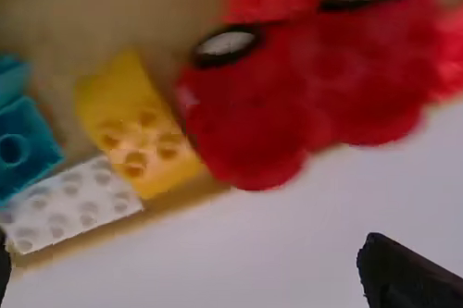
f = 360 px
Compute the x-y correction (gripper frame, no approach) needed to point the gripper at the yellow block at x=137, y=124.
left: 0.7 inches / up: 0.3 inches
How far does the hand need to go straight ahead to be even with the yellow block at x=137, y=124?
2.4 inches
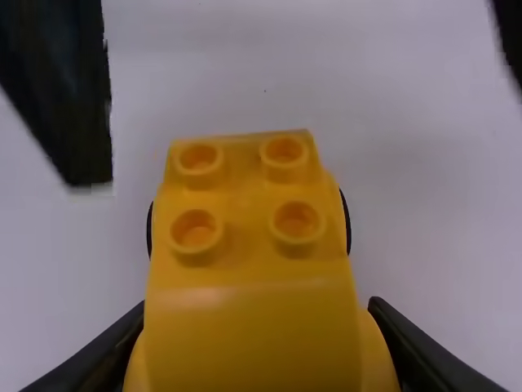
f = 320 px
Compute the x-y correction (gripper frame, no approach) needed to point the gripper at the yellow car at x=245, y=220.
left: 0.2 inches / up: 1.6 inches
